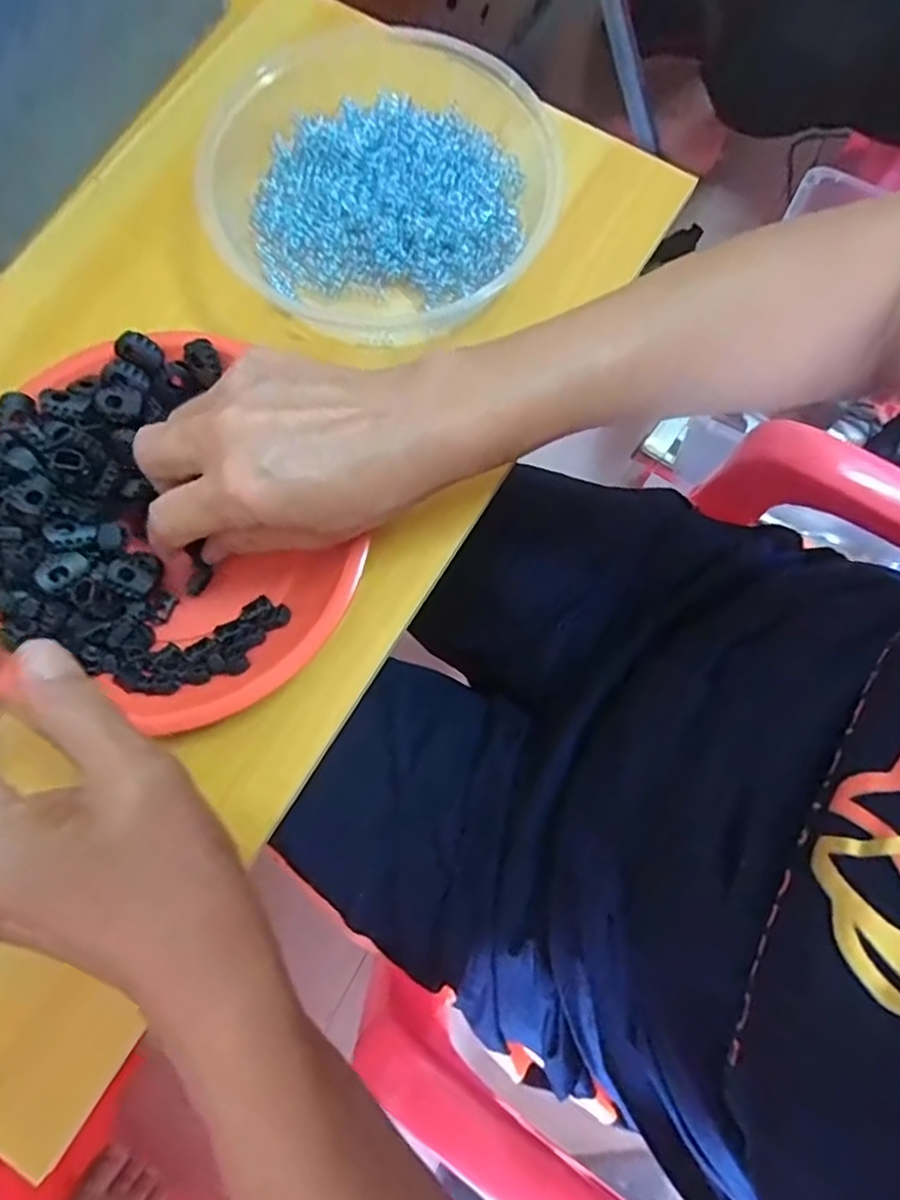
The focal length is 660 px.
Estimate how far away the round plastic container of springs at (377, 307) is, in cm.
36.9
